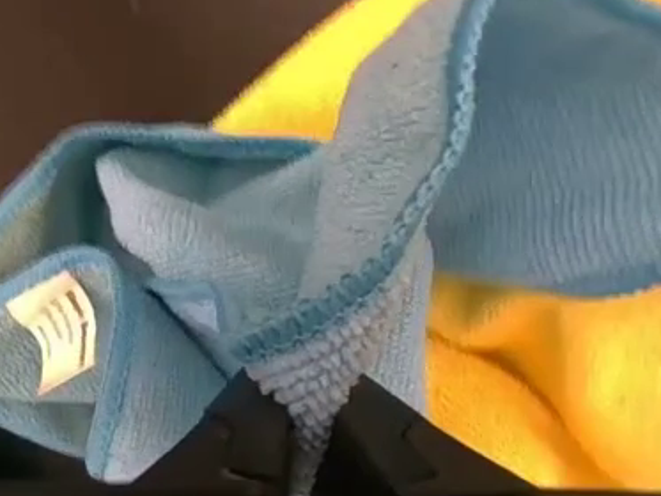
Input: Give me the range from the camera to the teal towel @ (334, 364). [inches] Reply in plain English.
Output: The teal towel @ (334, 364) lies at roughly 3.4 in from the camera.
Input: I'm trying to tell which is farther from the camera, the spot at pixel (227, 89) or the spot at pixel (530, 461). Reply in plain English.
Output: Comparing the spot at pixel (530, 461) and the spot at pixel (227, 89), the more distant object is the spot at pixel (227, 89).
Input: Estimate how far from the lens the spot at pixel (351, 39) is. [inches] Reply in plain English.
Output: The spot at pixel (351, 39) appears at a camera distance of 6.4 in.
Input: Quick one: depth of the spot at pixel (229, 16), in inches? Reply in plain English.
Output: From the look of it, the spot at pixel (229, 16) is 7.3 in from the camera.
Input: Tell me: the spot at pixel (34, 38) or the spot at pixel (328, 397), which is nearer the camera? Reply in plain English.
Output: In this photo, of the spot at pixel (34, 38) and the spot at pixel (328, 397), the one closer to the camera is the spot at pixel (328, 397).
